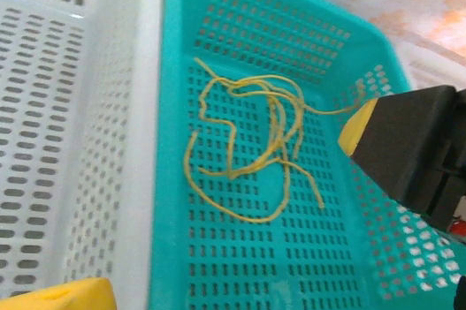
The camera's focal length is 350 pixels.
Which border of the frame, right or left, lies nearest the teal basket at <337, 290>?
right
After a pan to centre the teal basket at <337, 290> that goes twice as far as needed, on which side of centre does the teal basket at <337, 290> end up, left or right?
left
